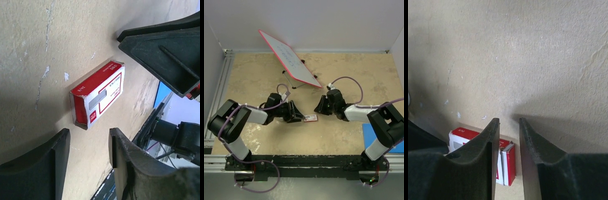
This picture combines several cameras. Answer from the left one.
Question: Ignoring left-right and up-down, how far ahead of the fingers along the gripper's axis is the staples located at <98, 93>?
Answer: 3 cm

